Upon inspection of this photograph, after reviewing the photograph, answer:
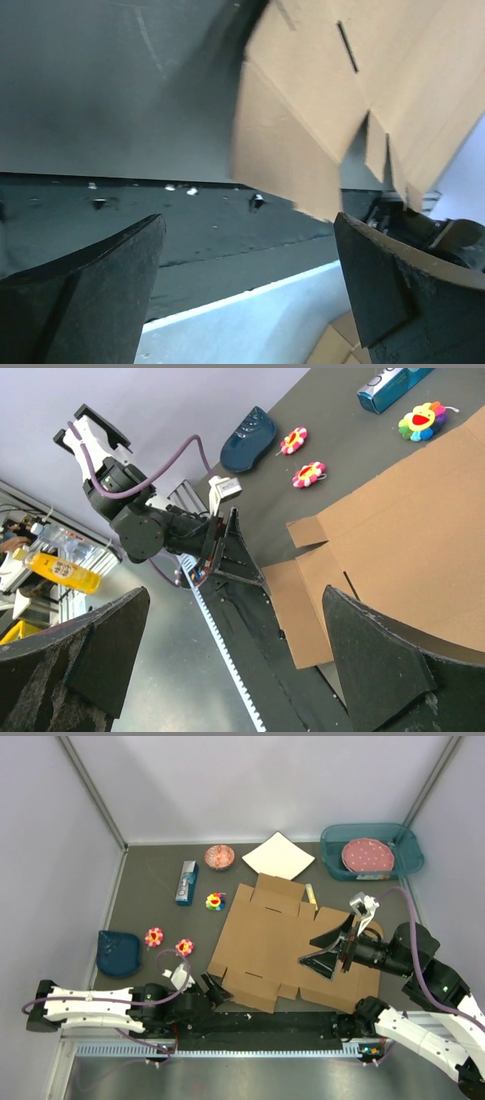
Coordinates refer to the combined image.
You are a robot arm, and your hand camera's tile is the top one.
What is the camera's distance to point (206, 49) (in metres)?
0.151

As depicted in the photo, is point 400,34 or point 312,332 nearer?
point 400,34

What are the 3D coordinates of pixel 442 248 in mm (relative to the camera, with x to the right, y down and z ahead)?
(267, 90, 400)

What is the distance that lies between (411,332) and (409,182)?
46.5 centimetres

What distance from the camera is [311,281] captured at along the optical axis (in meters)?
0.410

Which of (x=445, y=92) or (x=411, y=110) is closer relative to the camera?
(x=411, y=110)

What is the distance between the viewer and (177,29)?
0.137 metres

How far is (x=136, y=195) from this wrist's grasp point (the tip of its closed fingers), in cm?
6.6

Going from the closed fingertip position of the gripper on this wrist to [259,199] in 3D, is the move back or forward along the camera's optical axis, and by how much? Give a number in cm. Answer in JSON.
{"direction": "forward", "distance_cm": 9.3}

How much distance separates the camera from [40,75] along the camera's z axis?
4.47 inches

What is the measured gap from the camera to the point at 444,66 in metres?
0.348

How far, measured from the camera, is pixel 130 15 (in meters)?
0.123

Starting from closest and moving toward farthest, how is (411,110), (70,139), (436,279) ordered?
(436,279) < (70,139) < (411,110)

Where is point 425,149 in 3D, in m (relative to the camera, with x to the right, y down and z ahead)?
(0.281, -0.051, 0.460)

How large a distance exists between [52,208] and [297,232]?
0.749 ft

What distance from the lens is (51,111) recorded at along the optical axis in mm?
122

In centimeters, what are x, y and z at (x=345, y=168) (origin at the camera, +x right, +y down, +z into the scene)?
(10.5, -1.5, 31.3)

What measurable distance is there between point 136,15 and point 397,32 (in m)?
0.222

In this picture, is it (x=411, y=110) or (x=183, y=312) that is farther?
(x=411, y=110)

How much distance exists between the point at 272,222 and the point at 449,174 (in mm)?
635

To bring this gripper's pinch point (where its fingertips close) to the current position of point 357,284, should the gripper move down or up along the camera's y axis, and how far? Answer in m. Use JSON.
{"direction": "down", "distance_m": 0.022}

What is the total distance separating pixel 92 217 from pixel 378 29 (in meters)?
0.242

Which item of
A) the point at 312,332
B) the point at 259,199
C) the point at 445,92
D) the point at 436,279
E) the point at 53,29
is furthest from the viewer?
the point at 312,332

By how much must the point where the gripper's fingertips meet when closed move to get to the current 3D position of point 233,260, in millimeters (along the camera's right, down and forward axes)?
(-13, 48, 108)

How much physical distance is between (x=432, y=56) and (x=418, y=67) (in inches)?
1.05

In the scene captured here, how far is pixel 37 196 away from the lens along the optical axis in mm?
133

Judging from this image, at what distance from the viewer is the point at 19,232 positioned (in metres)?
0.135
